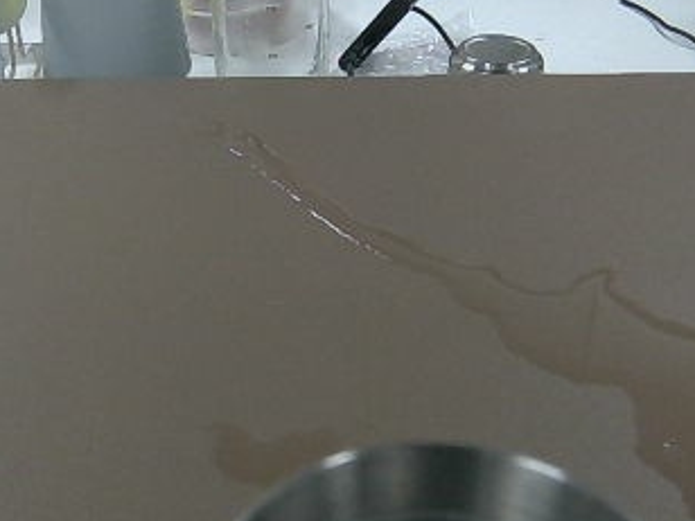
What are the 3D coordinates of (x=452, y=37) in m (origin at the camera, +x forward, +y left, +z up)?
(0.783, -0.079, 0.168)

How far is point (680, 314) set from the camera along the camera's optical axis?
0.328 meters

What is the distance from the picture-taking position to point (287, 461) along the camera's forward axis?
0.899 feet

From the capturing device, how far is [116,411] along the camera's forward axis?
0.948 ft

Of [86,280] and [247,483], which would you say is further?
[86,280]

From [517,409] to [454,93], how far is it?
20.2 cm

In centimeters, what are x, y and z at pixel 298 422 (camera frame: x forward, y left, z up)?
(28.6, 1.3, -4.4)

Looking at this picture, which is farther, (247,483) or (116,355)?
(116,355)

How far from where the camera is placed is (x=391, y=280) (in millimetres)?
342

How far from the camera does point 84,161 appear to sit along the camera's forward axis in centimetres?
40.5

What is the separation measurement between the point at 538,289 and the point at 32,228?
175 mm

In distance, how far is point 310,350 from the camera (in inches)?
12.27

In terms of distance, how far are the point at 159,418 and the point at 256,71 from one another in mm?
267

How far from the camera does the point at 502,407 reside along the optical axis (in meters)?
0.292

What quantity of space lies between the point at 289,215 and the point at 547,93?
0.148 m

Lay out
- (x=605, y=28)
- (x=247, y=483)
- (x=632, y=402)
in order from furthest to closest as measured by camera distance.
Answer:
(x=605, y=28), (x=632, y=402), (x=247, y=483)

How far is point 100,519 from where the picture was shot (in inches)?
10.15

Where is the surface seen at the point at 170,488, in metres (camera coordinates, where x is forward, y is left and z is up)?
(0.266, 0.045, -0.058)

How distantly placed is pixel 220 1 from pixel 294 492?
0.427m

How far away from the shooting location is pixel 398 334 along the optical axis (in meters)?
0.318

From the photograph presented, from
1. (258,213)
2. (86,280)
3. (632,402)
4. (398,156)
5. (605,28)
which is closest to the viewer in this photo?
(632,402)

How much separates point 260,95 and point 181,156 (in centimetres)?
6.2

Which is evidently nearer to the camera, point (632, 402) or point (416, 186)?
point (632, 402)
